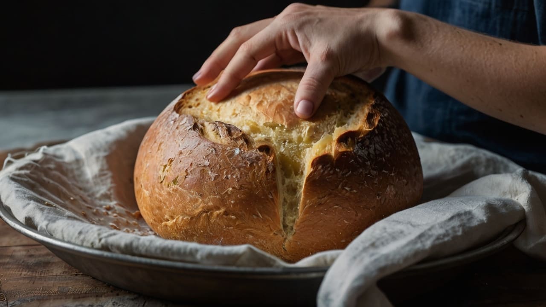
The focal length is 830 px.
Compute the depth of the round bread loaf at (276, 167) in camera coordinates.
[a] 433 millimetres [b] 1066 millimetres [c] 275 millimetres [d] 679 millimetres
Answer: d
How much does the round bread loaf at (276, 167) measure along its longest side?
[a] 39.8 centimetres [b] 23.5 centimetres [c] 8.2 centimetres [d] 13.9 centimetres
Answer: b
